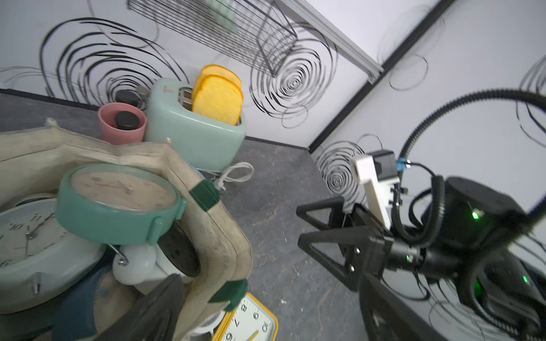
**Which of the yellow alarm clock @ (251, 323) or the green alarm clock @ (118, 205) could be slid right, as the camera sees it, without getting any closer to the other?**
The yellow alarm clock

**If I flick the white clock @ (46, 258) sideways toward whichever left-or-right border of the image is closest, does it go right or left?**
Left

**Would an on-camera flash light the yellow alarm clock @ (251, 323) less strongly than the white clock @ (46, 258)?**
Yes

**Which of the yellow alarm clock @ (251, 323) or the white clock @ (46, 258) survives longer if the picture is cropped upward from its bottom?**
The white clock

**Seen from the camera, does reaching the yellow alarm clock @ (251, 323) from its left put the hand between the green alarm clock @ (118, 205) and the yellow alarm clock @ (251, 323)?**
Yes

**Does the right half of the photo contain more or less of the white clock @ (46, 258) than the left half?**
Less

